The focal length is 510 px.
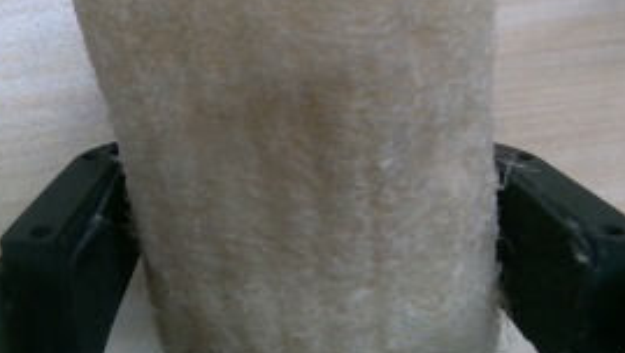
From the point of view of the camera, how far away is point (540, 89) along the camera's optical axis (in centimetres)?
14.1

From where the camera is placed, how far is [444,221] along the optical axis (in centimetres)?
7.0

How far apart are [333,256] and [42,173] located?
78mm

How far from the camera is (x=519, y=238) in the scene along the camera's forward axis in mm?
84

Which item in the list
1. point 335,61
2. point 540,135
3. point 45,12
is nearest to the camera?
point 335,61

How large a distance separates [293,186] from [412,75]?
0.77 inches

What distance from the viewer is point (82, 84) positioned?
0.356 ft

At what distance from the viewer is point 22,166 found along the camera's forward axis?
0.354 feet

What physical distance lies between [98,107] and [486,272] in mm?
86

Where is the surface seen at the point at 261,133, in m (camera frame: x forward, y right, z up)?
(0.061, -0.006, 0.005)

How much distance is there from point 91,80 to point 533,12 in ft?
0.372

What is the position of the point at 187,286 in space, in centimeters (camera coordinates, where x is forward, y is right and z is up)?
(7.1, -1.8, -1.6)

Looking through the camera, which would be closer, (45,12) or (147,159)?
(147,159)

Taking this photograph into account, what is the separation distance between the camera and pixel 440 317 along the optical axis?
74 millimetres

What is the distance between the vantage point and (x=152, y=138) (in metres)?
0.064

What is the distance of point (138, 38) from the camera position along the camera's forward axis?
59mm

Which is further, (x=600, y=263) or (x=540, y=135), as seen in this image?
(x=540, y=135)

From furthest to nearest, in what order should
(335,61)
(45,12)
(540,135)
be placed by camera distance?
(540,135) → (45,12) → (335,61)

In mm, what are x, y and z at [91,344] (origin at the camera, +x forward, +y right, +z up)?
(72, -32, -25)

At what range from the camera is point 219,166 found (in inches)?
2.50

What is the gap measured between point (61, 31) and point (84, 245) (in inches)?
2.43

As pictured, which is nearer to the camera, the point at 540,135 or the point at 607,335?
the point at 607,335
